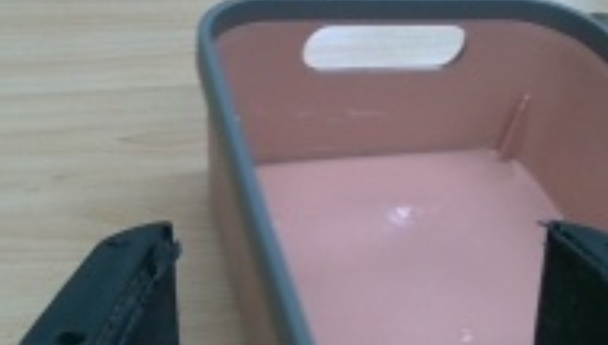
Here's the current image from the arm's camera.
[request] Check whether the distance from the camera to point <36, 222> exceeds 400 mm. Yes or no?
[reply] no
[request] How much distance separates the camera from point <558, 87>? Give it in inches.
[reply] 13.8 in
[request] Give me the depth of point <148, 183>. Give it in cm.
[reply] 33.4 cm
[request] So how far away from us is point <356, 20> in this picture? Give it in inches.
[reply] 12.8 in
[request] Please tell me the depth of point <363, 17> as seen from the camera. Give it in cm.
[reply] 32.3 cm
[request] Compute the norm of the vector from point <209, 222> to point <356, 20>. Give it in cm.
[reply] 11.4 cm
